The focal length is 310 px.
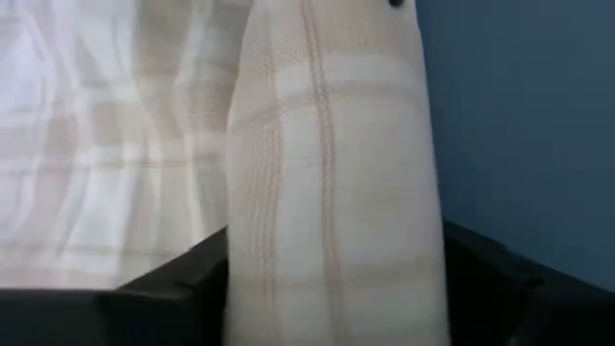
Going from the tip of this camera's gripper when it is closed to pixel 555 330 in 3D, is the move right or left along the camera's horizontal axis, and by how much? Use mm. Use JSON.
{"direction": "right", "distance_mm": 31}

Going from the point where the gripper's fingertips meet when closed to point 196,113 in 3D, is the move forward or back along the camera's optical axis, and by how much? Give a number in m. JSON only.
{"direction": "forward", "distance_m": 0.029}

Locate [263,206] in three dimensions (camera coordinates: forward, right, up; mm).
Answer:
(70, -10, -7)

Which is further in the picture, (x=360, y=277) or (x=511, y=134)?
(x=511, y=134)

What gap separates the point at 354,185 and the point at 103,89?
160 mm

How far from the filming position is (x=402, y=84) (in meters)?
0.07

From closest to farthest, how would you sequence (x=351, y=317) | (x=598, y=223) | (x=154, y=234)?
(x=351, y=317) < (x=598, y=223) < (x=154, y=234)

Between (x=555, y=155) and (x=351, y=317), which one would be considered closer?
(x=351, y=317)

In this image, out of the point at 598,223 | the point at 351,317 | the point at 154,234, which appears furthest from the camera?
the point at 154,234

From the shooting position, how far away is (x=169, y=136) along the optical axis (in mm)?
144

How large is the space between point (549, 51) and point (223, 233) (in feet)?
0.44

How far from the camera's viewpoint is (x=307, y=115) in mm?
70

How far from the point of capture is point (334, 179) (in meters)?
0.07

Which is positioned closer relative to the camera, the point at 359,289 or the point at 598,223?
the point at 359,289

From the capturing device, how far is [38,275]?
16.1 centimetres

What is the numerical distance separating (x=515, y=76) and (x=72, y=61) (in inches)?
8.72

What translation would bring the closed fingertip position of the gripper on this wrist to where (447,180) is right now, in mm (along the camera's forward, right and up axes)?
(8, 42, 18)

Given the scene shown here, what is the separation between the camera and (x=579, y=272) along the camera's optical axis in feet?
0.33

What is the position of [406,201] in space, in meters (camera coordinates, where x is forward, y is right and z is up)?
(0.069, 0.022, -0.006)

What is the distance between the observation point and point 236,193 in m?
0.07

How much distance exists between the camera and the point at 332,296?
6.4cm

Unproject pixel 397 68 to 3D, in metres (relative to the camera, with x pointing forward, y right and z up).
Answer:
(0.075, 0.021, 0.026)

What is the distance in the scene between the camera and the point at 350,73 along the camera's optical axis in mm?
71

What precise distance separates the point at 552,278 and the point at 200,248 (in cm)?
7.6

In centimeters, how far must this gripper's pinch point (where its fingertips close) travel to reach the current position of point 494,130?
7.0

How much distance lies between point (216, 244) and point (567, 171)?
11.8cm
